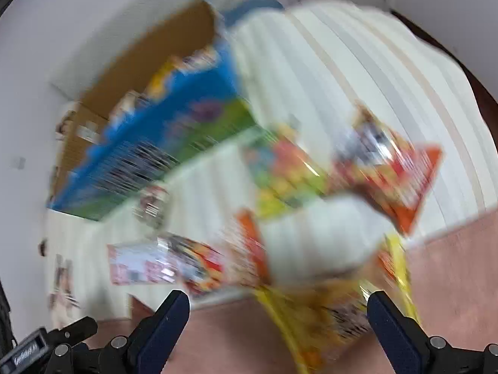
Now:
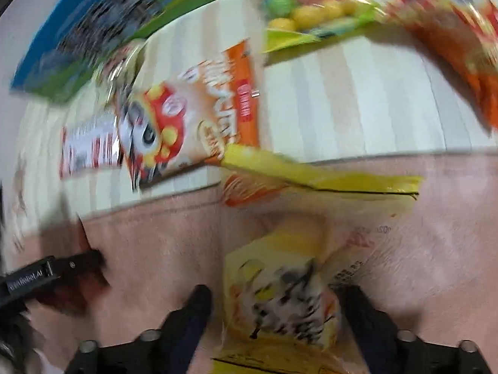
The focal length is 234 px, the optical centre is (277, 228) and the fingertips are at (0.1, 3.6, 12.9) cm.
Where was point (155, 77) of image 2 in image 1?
[188, 221]
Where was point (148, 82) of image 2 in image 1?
[182, 221]
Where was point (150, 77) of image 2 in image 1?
[184, 218]
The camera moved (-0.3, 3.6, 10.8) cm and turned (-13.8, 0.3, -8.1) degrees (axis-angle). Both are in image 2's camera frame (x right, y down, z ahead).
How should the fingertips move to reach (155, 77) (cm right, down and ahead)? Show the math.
Same point in image 1: (188, 221)
Lens distortion: too large to triangulate
Depth by eye: about 13.4 cm
Right of the camera: about -9.4 cm
Down from the camera: about -11.6 cm
From the fingertips = (right, down, depth) - fingertips = (-9.4, -11.6, 13.4) - (0.1, 3.6, 12.9) = (-9.5, -15.2, 0.5) cm
Would closing now pinch that exact spot? no
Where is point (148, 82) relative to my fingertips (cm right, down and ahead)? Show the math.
Same point in image 1: (182, 221)
Lens distortion: too large to triangulate
Depth by eye: about 13.5 cm
Right of the camera: about -10.1 cm
Down from the camera: about -11.5 cm
From the fingertips = (right, down, depth) - fingertips = (-10.1, -11.5, 13.5) - (0.1, 3.6, 12.9) = (-10.2, -15.1, 0.6) cm
Would closing now pinch that exact spot? no
